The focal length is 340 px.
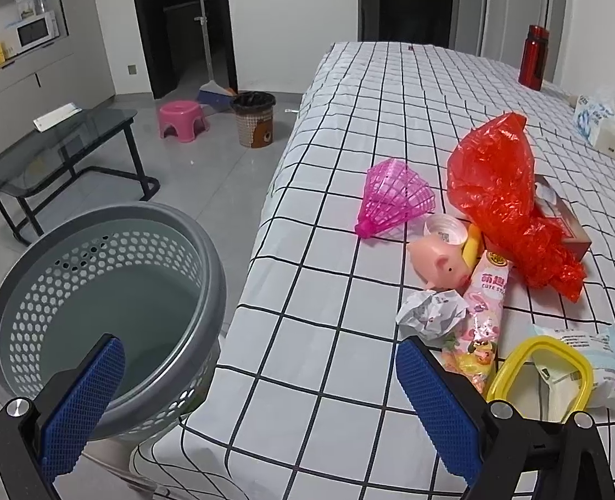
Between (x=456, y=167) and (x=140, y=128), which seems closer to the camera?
(x=456, y=167)

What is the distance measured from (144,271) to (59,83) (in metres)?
2.603

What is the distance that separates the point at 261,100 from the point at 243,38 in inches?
30.22

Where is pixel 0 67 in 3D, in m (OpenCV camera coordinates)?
(-2.001, -1.244, 1.289)

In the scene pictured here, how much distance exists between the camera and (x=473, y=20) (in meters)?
2.345

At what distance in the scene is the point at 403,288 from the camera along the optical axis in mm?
242

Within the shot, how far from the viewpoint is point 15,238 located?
4.223 ft

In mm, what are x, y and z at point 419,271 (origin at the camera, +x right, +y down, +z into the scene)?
(84, 16, 241)

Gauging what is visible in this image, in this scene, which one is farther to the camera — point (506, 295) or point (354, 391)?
point (506, 295)

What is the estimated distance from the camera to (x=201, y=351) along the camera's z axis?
229mm

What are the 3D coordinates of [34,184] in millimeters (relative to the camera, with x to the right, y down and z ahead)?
(-970, -236, 906)

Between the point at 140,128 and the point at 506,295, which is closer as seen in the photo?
the point at 506,295

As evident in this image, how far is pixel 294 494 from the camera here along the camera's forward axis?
0.475ft

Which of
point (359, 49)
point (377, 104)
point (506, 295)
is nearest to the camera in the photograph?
point (506, 295)

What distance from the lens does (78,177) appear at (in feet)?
5.462

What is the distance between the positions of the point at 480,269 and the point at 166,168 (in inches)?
71.15

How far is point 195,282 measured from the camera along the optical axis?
365 mm

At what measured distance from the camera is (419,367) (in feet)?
0.326

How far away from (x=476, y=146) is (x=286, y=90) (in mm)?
2402

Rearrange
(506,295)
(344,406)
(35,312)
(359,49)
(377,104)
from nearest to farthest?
(344,406) → (506,295) → (35,312) → (377,104) → (359,49)

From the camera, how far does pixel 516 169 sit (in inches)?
8.74

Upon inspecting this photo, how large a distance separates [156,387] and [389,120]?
43.3cm

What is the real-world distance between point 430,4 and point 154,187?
3.208 m
